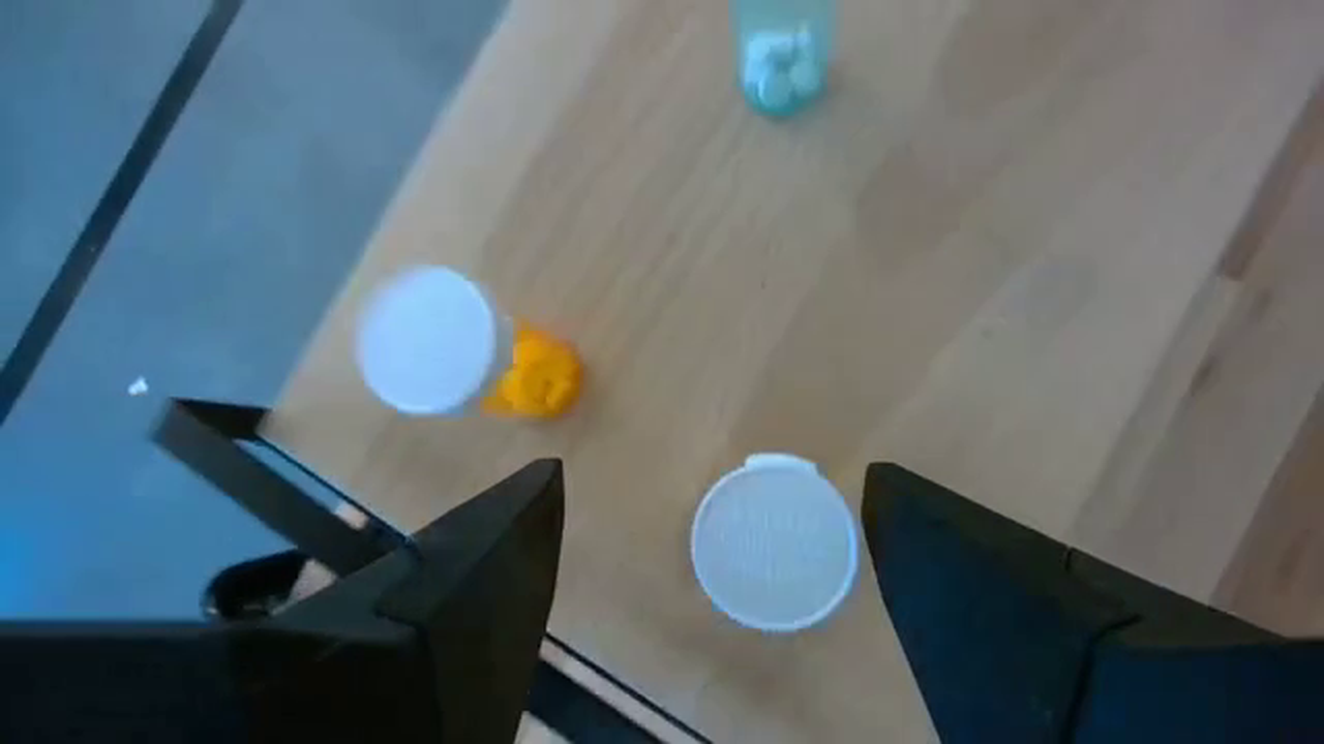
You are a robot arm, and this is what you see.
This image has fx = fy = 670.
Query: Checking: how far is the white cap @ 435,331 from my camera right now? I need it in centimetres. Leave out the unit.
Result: 11.9
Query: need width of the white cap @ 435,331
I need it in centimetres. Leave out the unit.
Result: 2.7
